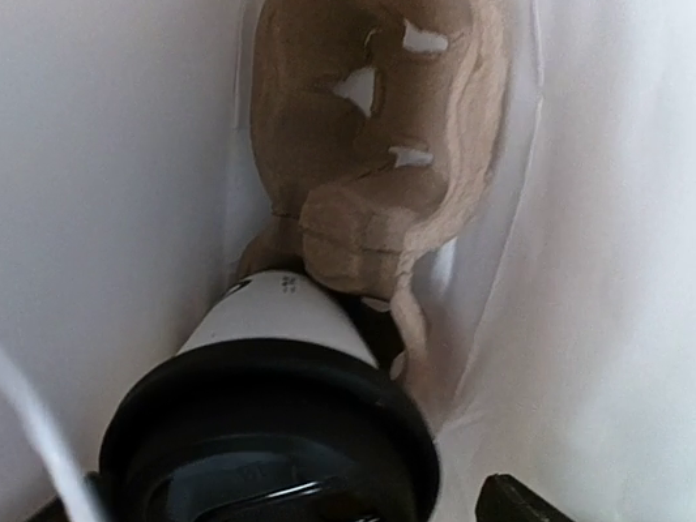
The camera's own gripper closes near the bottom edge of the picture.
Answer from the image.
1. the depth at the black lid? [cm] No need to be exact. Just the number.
8
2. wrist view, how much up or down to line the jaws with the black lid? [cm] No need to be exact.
up: 2
